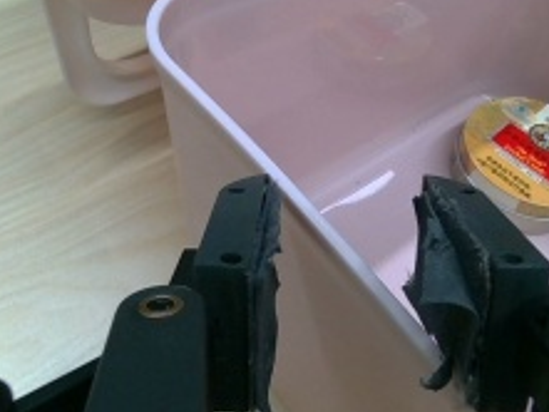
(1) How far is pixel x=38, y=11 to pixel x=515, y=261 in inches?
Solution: 13.3 in
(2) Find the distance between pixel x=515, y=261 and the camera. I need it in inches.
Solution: 2.9 in
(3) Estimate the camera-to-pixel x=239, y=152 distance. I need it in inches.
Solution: 4.4 in
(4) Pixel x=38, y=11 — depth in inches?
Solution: 13.1 in
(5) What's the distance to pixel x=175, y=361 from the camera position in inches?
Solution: 2.4 in
